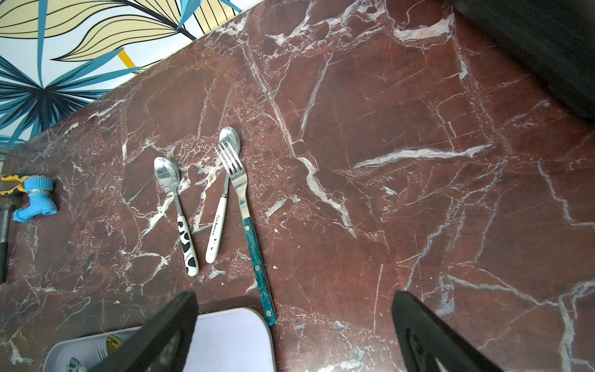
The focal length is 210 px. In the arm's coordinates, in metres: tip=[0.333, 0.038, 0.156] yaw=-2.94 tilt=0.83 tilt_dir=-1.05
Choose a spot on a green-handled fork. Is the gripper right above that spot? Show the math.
Green-handled fork: at (248, 231)
Spot straight below the gripper: (337, 275)
Error right in the image ≈ -0.105 m
Error up in the image ≈ 0.045 m
Image right, in the arm's axes = (cos(yaw), sin(yaw)) = (cos(-2.94), sin(-2.94)) = (-0.980, -0.200)
Image up, in the arm's axes = (-sin(yaw), cos(yaw)) = (0.200, -0.980)
Move = error right · image right + error up · image up = -0.105 · (-0.980, -0.200) + 0.045 · (0.200, -0.980) = (0.112, -0.023) m
New position = tip + move = (0.333, 0.038) + (0.112, -0.023) = (0.445, 0.015) m
Length of the move = √(0.112² + (-0.023)²) = 0.114 m
Lined up (within 0.02 m)? 0.114 ≥ 0.02, so no
